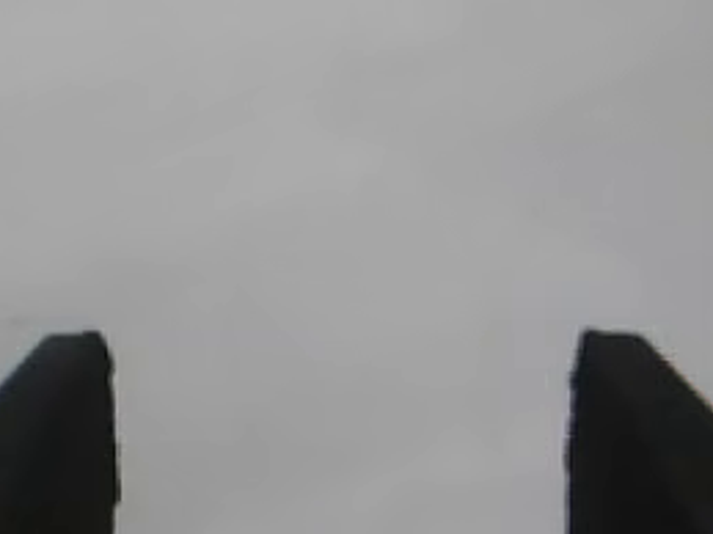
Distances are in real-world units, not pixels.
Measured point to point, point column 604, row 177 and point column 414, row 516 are 0.103 m apart.
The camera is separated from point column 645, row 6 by 0.401 m.
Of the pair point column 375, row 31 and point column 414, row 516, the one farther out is point column 375, row 31.
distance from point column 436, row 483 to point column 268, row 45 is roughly 0.133 m
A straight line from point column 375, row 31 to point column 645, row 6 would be 0.077 m long.
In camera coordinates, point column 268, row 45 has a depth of 0.401 m.
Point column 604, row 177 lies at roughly 0.380 m from the camera.
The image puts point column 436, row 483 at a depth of 0.348 m.
